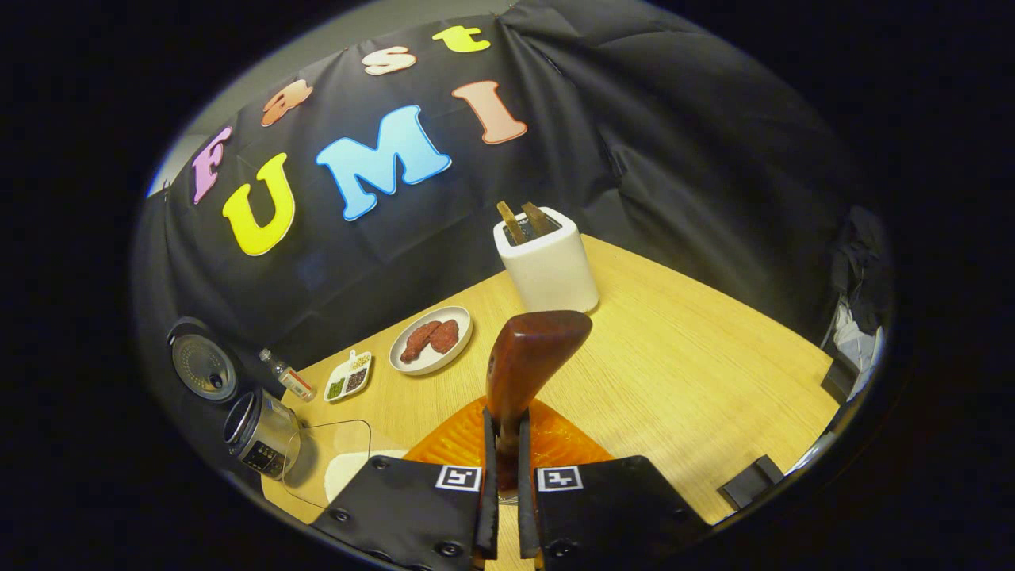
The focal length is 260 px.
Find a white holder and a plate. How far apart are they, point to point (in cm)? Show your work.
White holder: pixel (549, 262), depth: about 35.1 cm
Plate: pixel (430, 339), depth: about 50.0 cm
Gap in the image plane: about 26.9 cm
Depth gap = 50.0 - 35.1 = 14.9 cm
Distance = sqrt(gap in the image plane^2 + depth gap^2) = sqrt(26.9^2 + 14.9^2) = 30.8 cm
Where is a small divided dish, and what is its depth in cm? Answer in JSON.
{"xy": [347, 378], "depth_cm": 50.0}
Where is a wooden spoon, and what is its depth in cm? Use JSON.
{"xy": [527, 369], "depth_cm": 8.6}
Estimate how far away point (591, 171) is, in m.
0.770
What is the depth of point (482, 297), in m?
0.618
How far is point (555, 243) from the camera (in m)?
0.339
